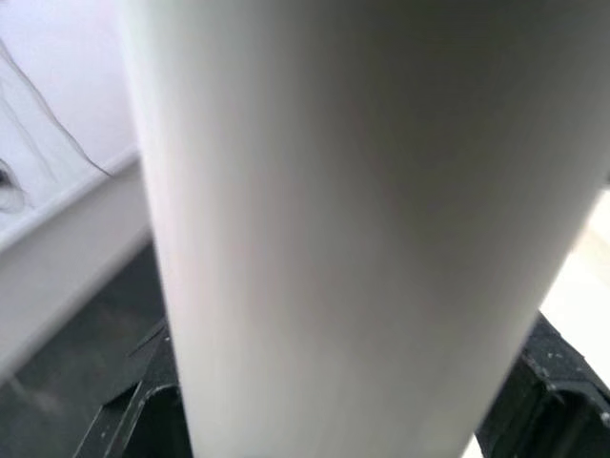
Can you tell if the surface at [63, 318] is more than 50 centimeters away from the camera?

no

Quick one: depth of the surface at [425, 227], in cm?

4.4 centimeters

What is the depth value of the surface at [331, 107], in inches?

1.7 inches

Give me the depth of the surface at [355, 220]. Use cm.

4.4 centimeters

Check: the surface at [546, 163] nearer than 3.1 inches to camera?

yes

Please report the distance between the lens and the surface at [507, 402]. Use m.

0.065 meters

